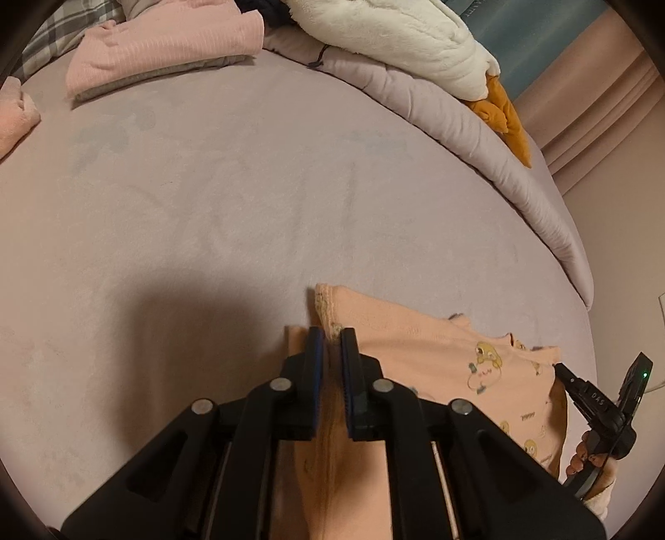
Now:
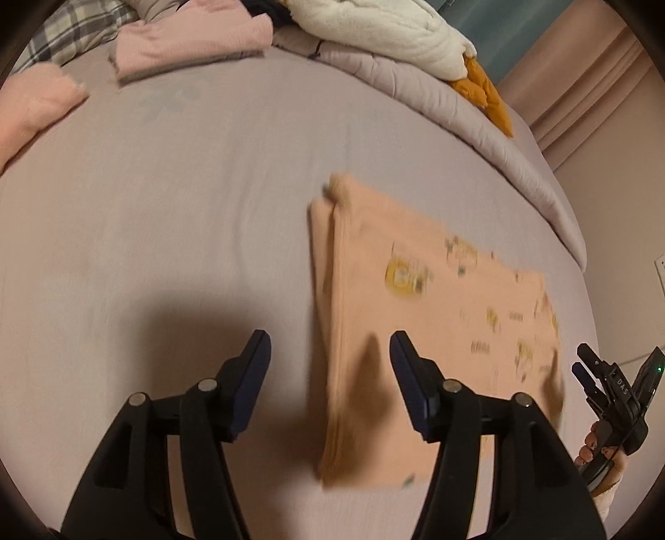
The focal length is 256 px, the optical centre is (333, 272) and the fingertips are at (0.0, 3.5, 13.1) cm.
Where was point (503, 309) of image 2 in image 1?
[516, 415]
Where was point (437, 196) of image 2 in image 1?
[458, 267]
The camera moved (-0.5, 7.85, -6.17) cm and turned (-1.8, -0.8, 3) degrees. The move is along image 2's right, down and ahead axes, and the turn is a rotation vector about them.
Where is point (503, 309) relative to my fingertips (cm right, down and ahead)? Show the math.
In image 1: (516, 415)
Lens distortion: too large to triangulate
Estimated depth ≈ 22.8 cm
Right of the camera ≈ 18.1 cm
Down from the camera ≈ 3.9 cm
Offset = (right, down, depth) - fingertips = (18.1, 3.9, 22.8) - (0.0, 3.5, 13.1) = (18.1, 0.4, 9.7) cm
Between the fingers? no
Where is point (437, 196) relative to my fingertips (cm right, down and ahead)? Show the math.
In image 1: (458, 267)
Lens distortion: too large to triangulate
Estimated depth ≈ 29.3 cm
Right of the camera ≈ 13.1 cm
Down from the camera ≈ -9.7 cm
Offset = (right, down, depth) - fingertips = (13.1, -9.7, 29.3) - (0.0, 3.5, 13.1) = (13.1, -13.2, 16.2) cm
Between the fingers? no
